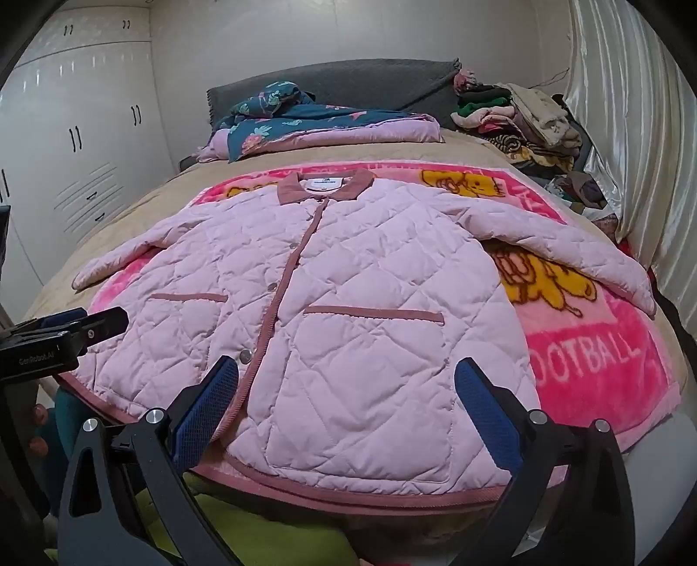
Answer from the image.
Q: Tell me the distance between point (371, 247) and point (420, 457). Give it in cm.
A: 26.8
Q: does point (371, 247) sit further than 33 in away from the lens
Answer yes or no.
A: No.
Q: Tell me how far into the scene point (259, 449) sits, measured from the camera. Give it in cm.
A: 17.8
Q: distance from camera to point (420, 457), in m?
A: 0.162
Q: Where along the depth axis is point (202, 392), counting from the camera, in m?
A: 0.079
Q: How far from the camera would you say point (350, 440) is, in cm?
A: 17.5
